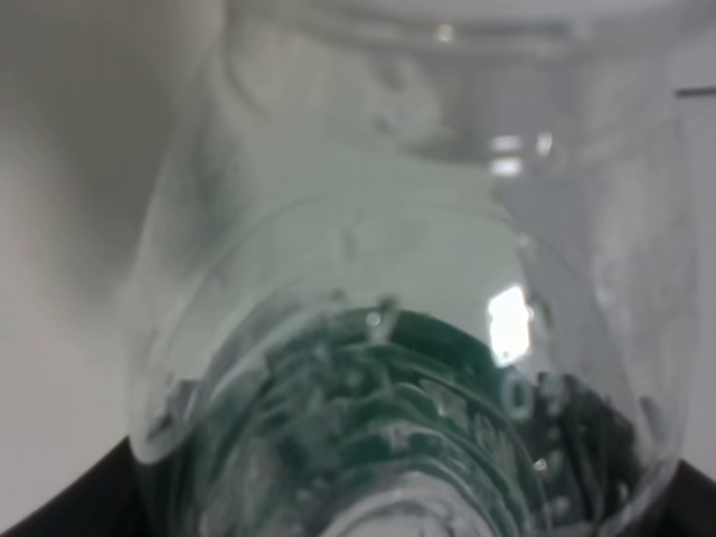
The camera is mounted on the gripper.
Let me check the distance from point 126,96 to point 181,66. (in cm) 2.1
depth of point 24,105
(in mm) 180
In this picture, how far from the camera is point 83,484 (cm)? 8.5
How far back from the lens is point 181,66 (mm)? 209
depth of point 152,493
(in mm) 86
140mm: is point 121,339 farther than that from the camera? Yep.
